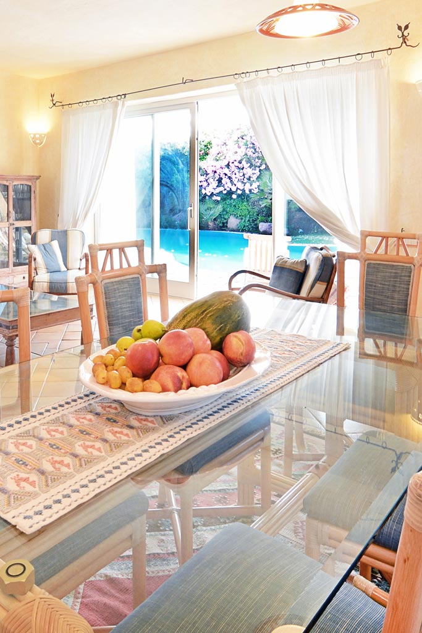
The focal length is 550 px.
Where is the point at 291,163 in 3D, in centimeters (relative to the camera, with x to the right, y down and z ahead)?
(69, -131, 470)

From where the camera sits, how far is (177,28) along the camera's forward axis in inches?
192

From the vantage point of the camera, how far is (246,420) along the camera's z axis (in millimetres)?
1250

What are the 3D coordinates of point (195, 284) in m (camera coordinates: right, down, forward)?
(-0.17, -0.36, 6.14)

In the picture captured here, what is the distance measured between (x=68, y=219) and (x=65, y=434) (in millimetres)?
6047

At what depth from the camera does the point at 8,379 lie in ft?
5.11

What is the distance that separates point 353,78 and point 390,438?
12.4 feet

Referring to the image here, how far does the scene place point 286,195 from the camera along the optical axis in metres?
5.26

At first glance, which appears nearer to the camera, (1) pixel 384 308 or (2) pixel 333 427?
(2) pixel 333 427

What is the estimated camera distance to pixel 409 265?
2.47m

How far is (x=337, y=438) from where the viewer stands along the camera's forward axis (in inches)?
48.3

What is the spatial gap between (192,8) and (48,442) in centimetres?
425

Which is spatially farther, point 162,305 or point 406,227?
point 406,227

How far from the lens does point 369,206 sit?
4.29 meters

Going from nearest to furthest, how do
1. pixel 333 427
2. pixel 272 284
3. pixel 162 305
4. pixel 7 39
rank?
pixel 333 427
pixel 162 305
pixel 272 284
pixel 7 39

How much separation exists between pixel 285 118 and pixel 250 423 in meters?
4.02

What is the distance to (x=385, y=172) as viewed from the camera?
4.19m

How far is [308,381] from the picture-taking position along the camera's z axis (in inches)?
60.6

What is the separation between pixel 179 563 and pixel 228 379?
42 centimetres

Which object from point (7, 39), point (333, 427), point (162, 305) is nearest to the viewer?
point (333, 427)

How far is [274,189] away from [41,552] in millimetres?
4856

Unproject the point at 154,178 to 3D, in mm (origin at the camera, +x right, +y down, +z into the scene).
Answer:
(-653, -1604, 6379)

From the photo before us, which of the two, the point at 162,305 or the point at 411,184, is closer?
the point at 162,305
